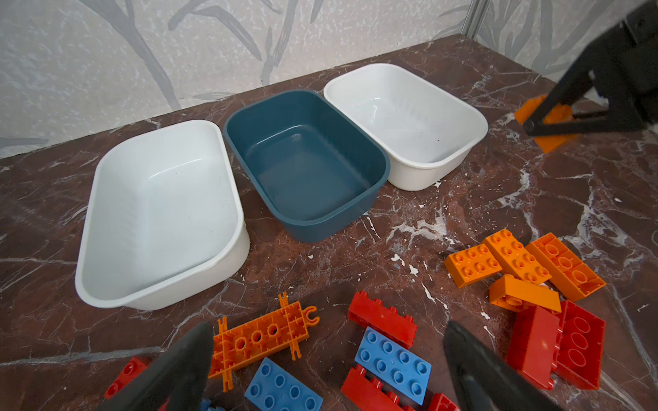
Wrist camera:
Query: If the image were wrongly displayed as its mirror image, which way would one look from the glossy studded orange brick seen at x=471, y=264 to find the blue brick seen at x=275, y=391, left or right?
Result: right
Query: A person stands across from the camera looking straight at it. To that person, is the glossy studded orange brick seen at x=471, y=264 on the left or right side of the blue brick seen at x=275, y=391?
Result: left
